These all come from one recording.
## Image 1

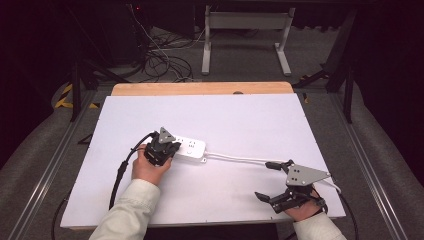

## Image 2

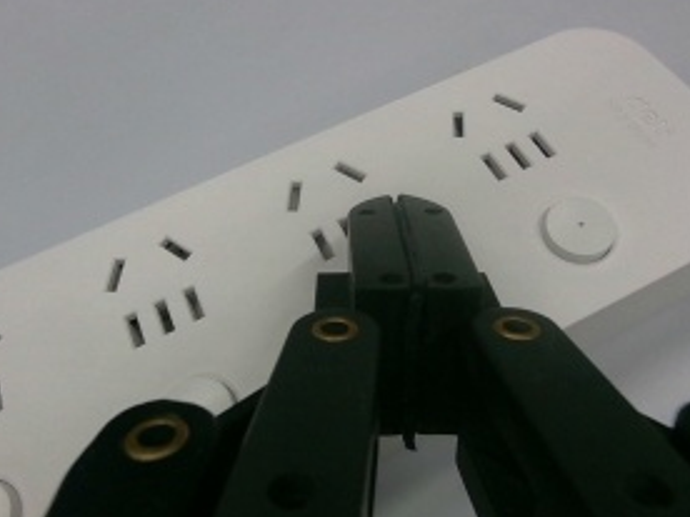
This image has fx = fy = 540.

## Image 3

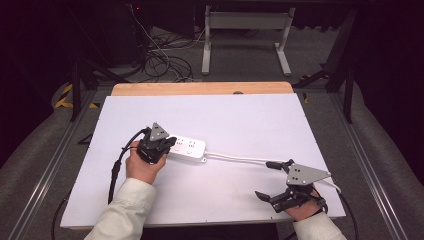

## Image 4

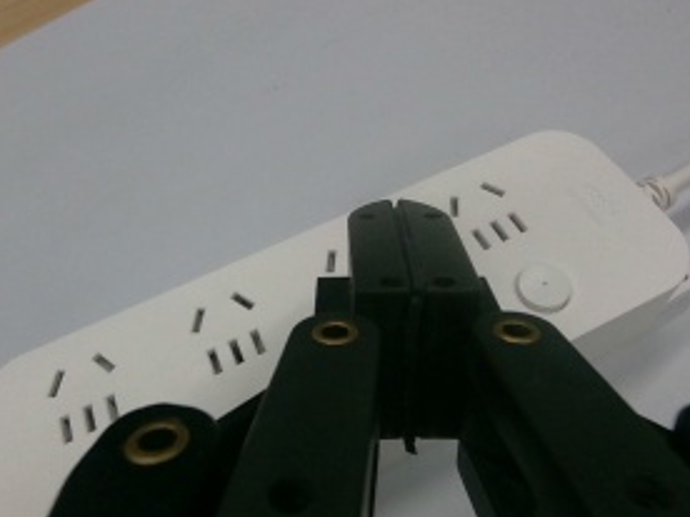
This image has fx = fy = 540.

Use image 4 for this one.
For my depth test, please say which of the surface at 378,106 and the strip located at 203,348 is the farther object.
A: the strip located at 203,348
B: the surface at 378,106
B

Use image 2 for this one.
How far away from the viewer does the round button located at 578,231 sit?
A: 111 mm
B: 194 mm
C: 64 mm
A

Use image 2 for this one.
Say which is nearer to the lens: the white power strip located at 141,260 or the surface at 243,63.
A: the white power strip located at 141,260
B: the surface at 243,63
A

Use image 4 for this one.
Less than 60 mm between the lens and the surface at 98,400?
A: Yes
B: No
B

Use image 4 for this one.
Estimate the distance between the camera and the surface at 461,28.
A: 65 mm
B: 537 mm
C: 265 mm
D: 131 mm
C

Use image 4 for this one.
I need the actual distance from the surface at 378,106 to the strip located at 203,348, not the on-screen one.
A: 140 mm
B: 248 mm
A

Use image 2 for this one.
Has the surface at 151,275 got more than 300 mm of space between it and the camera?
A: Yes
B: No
B

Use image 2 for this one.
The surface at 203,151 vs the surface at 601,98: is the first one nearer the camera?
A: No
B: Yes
A

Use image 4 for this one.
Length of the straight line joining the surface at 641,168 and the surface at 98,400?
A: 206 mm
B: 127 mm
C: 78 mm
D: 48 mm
A

